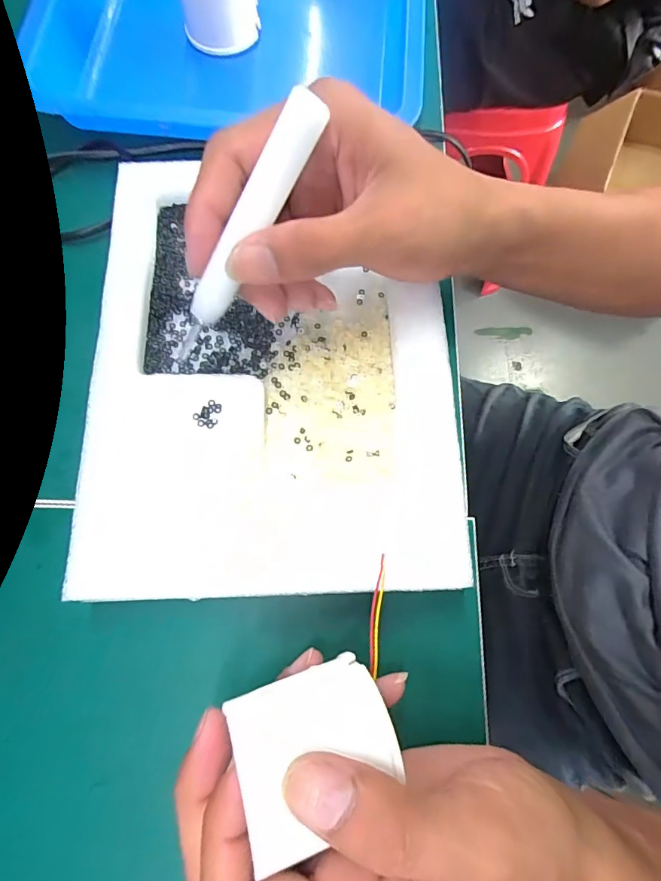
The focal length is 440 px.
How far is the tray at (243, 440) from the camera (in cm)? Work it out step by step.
Edges: (192, 161), (192, 599)
Actual span ≈ 23.8 cm
Span in the image = 599 - 161 = 438 px
Distance = focal length · actual span / span in the image = 440 · 23.8 / 438 = 23.9 cm
